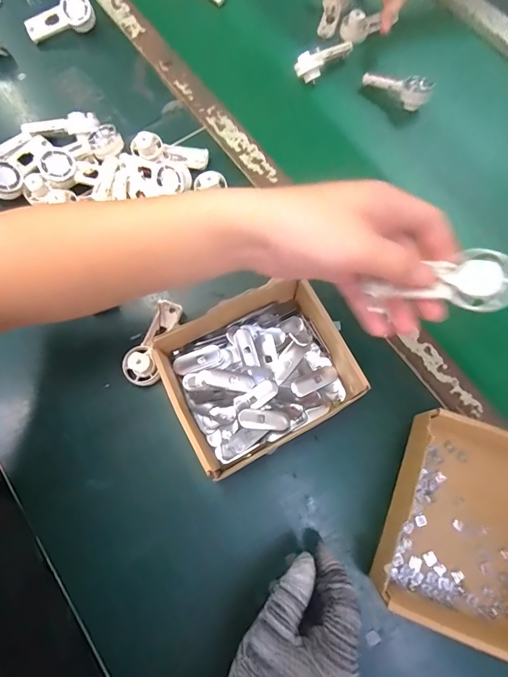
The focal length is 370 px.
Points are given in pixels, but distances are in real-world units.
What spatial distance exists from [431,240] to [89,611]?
1.354 feet

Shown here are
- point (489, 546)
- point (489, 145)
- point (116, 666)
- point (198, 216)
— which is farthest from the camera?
point (489, 145)

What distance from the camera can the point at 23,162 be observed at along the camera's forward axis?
0.441m

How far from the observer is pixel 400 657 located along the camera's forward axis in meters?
0.329

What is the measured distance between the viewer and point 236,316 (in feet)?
1.276

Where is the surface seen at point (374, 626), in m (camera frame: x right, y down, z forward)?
(0.108, 0.259, 0.333)

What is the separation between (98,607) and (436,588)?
11.84 inches

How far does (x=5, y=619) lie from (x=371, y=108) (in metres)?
0.693

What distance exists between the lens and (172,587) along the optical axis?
332 millimetres

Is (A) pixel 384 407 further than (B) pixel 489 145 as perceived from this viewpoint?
No

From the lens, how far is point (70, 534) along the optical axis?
1.120ft

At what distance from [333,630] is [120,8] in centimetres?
78.5

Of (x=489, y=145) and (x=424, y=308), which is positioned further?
(x=489, y=145)

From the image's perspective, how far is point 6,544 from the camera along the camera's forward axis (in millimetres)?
321

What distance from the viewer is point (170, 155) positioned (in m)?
0.462

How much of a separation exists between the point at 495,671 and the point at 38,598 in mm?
398

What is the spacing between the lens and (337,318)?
1.354ft

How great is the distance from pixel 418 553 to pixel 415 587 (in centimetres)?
2.8

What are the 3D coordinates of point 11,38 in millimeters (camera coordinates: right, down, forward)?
(-336, -415, 513)

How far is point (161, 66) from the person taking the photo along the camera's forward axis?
1.678 feet

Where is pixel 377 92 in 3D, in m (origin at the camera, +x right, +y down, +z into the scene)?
(0.168, -0.333, 0.503)

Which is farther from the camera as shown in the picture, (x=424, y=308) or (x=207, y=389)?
(x=207, y=389)

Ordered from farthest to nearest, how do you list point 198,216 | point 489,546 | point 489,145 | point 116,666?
1. point 489,145
2. point 489,546
3. point 116,666
4. point 198,216
